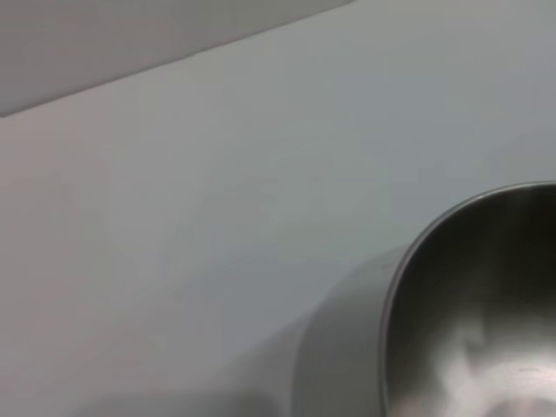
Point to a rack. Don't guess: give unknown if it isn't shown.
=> unknown
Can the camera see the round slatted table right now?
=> No.
